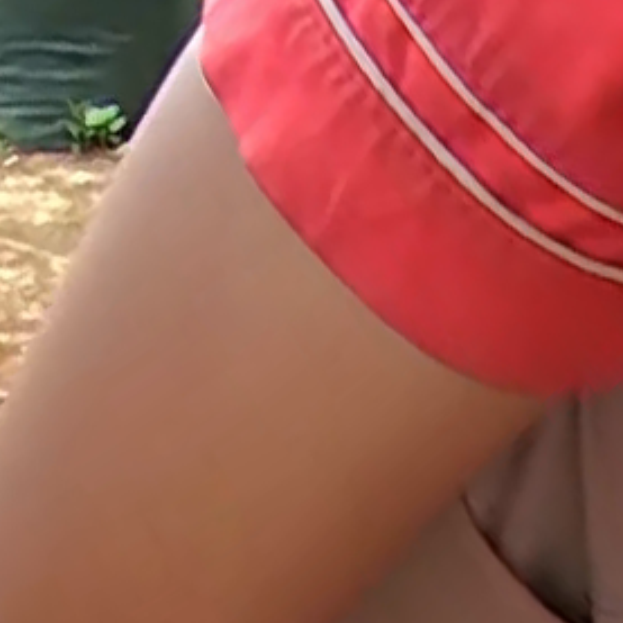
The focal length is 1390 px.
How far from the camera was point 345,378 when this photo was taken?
214 millimetres

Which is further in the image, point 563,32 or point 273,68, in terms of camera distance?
point 273,68

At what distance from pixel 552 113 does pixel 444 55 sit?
0.71 inches

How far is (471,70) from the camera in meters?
0.193

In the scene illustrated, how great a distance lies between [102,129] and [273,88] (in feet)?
5.512

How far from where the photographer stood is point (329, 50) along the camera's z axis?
20.7cm

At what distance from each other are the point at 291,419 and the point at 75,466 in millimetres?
47

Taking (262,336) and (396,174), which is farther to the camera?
(262,336)

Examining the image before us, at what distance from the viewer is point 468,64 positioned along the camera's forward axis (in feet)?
0.631

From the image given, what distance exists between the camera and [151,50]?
195.5 centimetres

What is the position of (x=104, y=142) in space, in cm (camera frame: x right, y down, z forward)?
(-27.7, -22.4, 186.8)

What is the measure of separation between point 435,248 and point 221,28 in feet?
0.185

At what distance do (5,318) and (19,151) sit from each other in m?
0.505

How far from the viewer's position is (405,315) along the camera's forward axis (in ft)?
0.665

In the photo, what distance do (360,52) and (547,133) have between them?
0.032 metres

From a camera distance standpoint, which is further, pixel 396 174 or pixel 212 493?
pixel 212 493

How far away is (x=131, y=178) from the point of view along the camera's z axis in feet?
0.828

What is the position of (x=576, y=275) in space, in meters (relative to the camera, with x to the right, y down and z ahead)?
(0.037, -0.005, 0.200)

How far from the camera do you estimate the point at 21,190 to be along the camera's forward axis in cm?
171.2

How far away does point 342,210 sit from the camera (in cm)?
20.4

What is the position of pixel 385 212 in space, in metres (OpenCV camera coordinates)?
(0.010, -0.014, 0.200)
